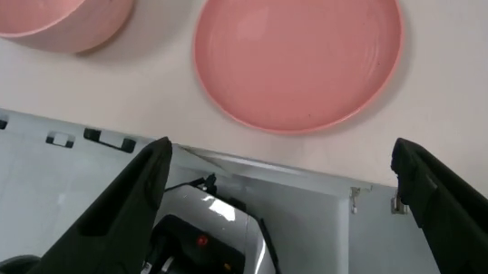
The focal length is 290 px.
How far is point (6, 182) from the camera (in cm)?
125.5
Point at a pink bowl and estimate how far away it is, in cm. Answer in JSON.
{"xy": [70, 30], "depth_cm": 23.5}
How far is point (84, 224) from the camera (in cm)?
7.9
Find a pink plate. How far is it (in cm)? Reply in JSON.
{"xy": [297, 49], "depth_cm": 25.9}
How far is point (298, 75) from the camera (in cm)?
25.4
